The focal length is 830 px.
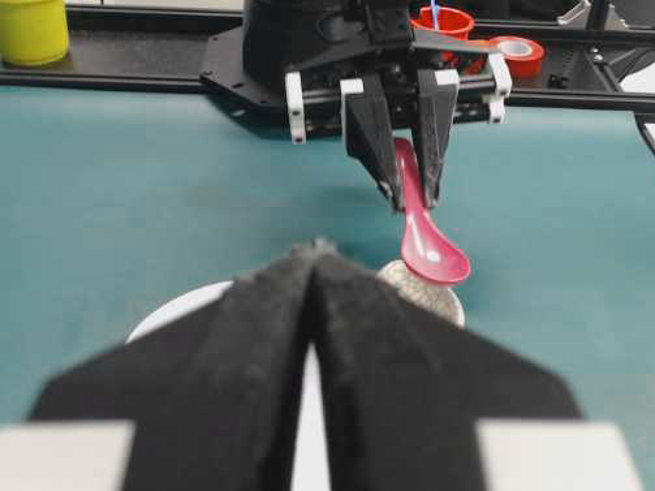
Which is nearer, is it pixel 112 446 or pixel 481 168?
pixel 112 446

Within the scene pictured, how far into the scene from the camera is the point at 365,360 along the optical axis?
7.5 cm

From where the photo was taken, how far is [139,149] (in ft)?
2.229

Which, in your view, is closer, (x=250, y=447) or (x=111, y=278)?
(x=250, y=447)

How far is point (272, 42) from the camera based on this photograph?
0.729 metres

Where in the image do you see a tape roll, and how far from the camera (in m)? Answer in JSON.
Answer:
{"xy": [521, 54], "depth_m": 0.819}

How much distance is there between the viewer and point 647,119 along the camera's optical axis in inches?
30.99

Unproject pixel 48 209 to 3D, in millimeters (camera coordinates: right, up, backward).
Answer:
(-205, 27, -602)

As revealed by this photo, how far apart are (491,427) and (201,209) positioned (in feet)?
1.856

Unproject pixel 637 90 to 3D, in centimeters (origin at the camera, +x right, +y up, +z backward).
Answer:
(30.2, 15.1, -81.5)

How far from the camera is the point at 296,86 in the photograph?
511 millimetres

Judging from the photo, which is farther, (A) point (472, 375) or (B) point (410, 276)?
(B) point (410, 276)

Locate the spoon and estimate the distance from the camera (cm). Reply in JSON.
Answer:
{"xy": [430, 250], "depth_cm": 48.7}

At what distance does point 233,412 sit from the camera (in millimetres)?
66

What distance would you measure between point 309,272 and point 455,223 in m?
0.524

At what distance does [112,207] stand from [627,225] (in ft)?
1.259

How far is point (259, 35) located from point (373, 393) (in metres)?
0.702

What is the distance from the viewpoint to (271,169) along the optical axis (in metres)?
0.667

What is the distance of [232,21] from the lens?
0.896 m
